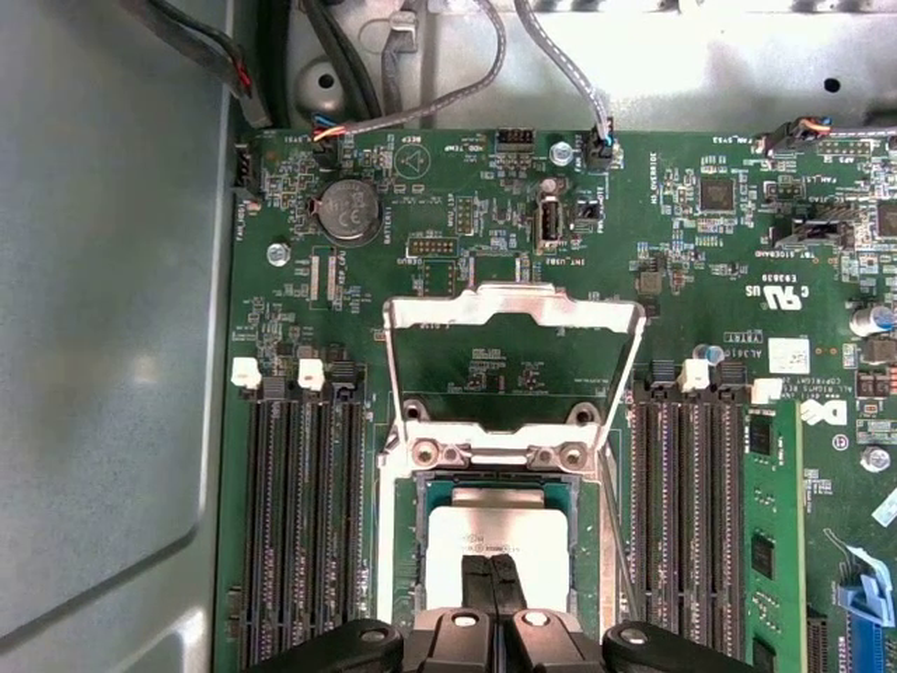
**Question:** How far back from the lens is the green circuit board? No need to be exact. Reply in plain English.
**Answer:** Along the camera's viewing axis, the green circuit board is 186 mm out.

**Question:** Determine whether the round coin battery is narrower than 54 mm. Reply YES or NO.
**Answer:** YES

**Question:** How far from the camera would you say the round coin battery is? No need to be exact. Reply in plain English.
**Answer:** The estimated depth of the round coin battery from the camera is 182 mm.

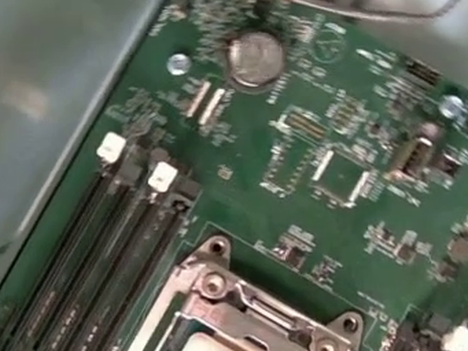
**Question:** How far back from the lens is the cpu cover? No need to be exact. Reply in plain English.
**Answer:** Along the camera's viewing axis, the cpu cover is 193 mm out.

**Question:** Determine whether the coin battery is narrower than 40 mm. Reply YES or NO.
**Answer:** YES

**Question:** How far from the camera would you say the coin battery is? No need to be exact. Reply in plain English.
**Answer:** The estimated depth of the coin battery from the camera is 195 mm.

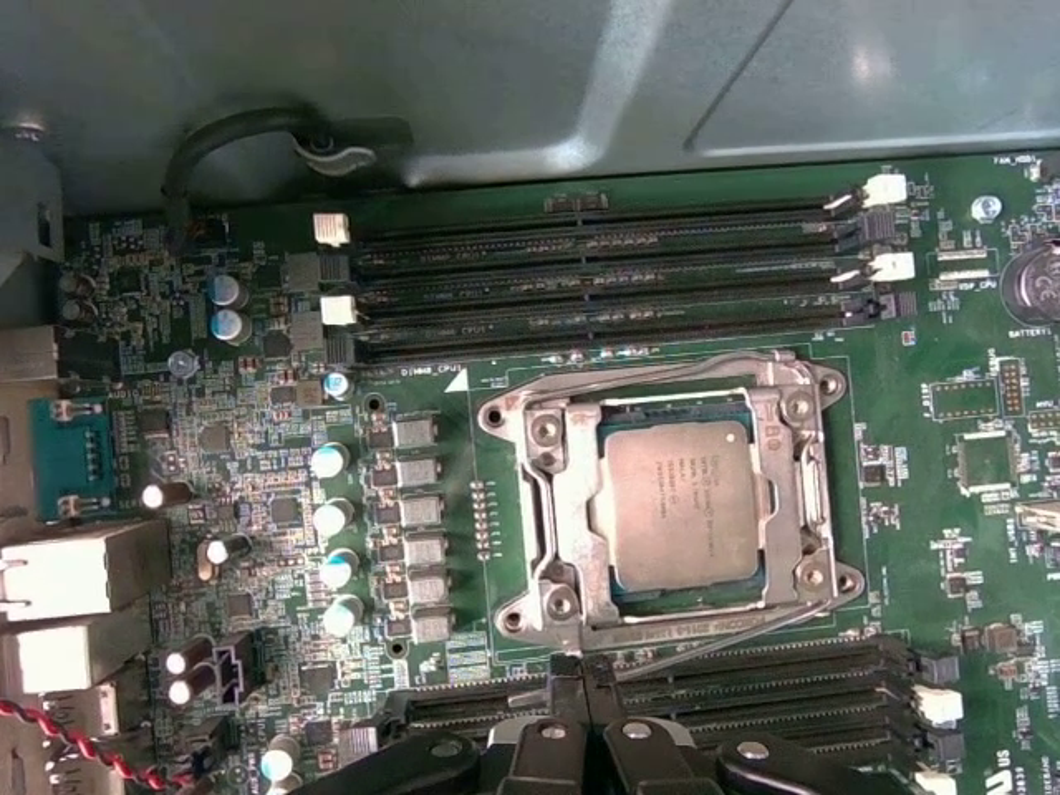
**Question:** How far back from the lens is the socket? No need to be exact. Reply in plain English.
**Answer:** Along the camera's viewing axis, the socket is 176 mm out.

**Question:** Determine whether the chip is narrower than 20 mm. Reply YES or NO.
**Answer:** NO

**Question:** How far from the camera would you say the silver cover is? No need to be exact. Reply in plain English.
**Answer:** The estimated depth of the silver cover from the camera is 173 mm.

